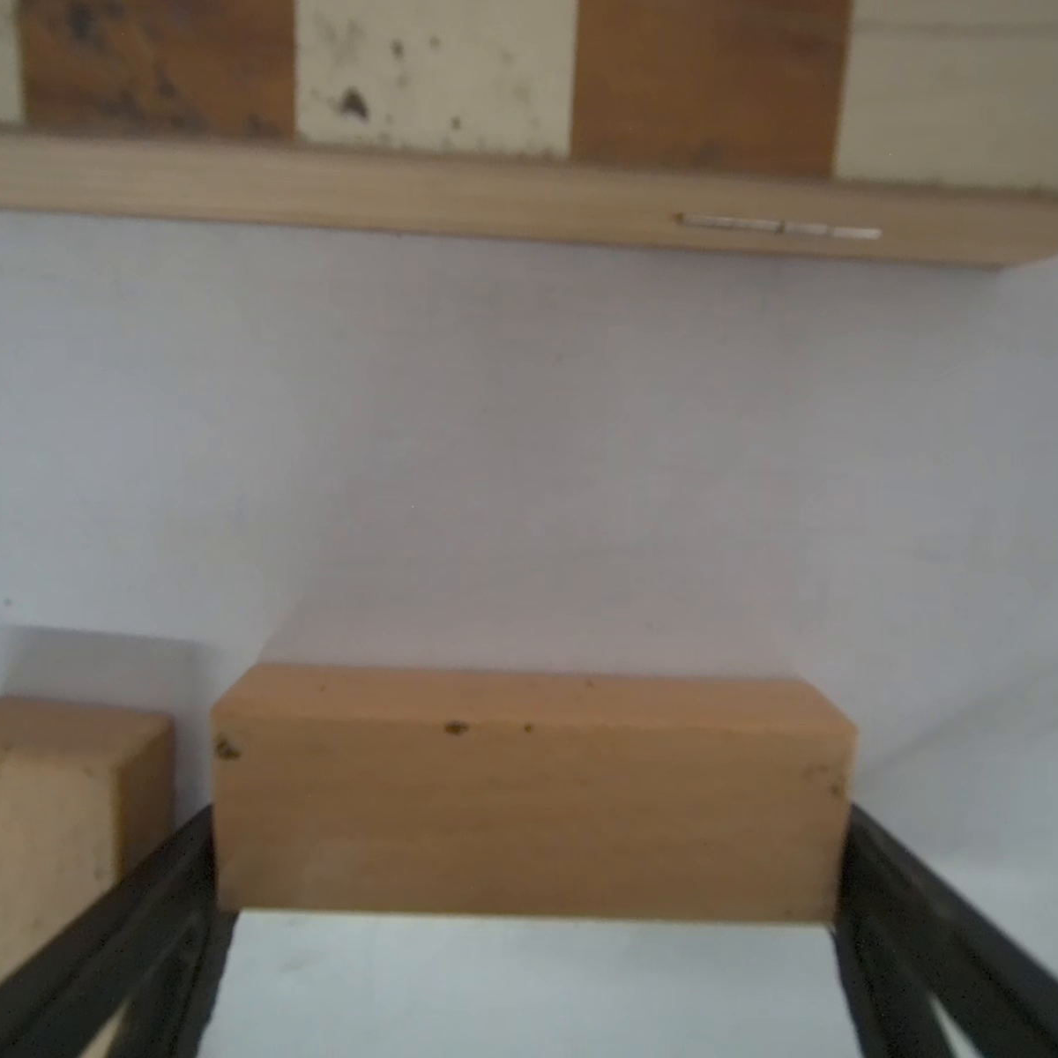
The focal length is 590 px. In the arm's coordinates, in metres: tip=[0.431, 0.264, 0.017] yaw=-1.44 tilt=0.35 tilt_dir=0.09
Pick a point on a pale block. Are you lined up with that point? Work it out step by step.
Pale block: at (526, 788)
Where the gripper would land: (528, 844)
Offset right in the image ≈ -0.001 m
Offset up in the image ≈ 0.018 m
Image right, in the arm's axes = (cos(yaw), sin(yaw)) = (cos(-1.44), sin(-1.44)) = (0.130, -0.991)
Image up, in the arm's axes = (-sin(yaw), cos(yaw)) = (0.991, 0.130)
Move = offset right · image right + offset up · image up = -0.001 · (0.130, -0.991) + 0.018 · (0.991, 0.130) = (0.018, 0.003) m
Goal = tip + move = (0.431, 0.264) + (0.018, 0.003) = (0.449, 0.267) m
Length of the move = √(0.018² + 0.003²) = 0.018 m
Lined up (within 0.02 m)? 0.018 < 0.02, so yes
